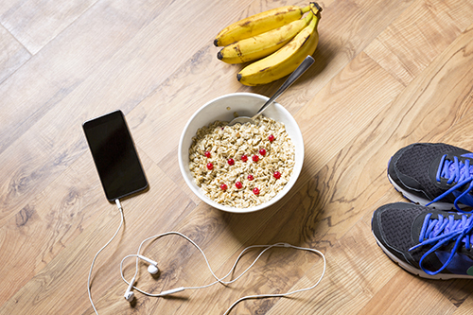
* **the black smartphone longest dimension:** 5 inches.
* **estimated width of the black smartphone:** 3 inches.
* **the yellow banana near (259, 24) measured length:** 6 inches.
* **the white ceramic bowl real width:** 7 inches.
